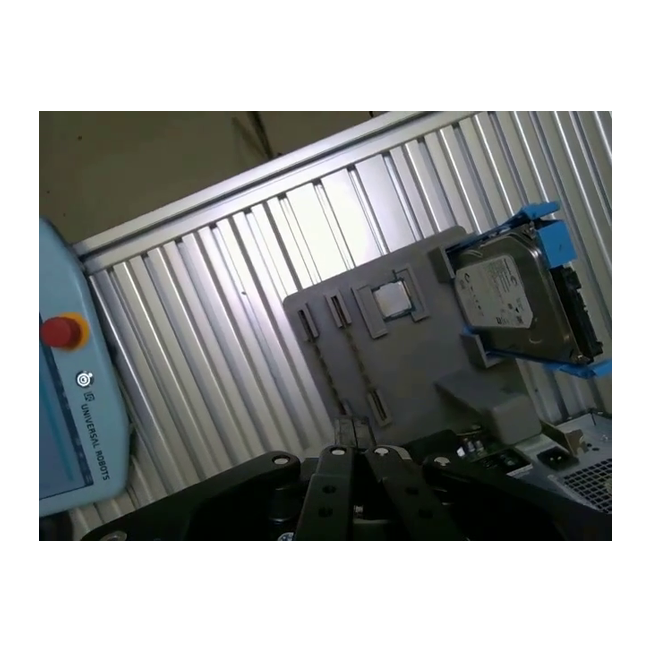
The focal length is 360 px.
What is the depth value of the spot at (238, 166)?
109.8 centimetres
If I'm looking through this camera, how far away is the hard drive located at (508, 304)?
27.7 centimetres
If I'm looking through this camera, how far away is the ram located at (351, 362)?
37.3 centimetres
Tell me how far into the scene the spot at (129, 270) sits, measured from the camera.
37.5 centimetres
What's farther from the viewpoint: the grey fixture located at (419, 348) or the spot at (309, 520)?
the grey fixture located at (419, 348)
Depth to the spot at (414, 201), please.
37.2 centimetres
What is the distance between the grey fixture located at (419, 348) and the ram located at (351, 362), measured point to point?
7.3 centimetres
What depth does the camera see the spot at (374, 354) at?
37.4 centimetres
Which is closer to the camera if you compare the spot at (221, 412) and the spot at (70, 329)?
the spot at (70, 329)
